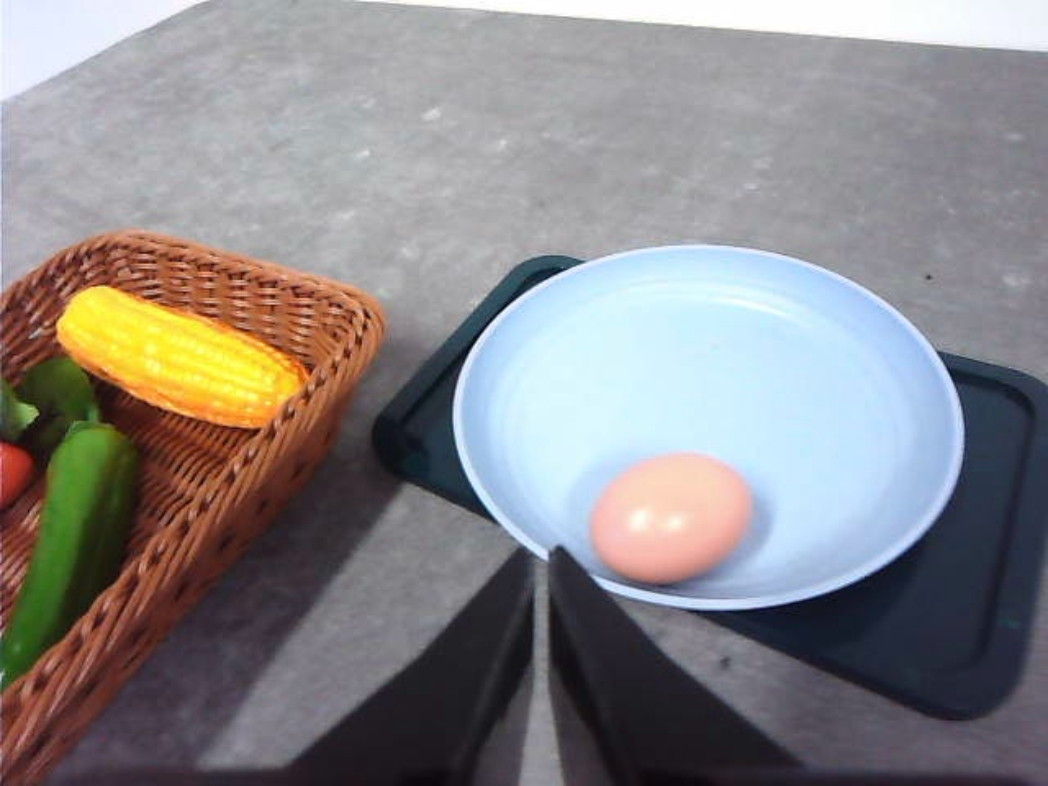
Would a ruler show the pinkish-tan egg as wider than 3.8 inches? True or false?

false

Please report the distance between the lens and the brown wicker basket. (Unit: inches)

13.1 inches

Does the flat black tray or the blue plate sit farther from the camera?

the blue plate

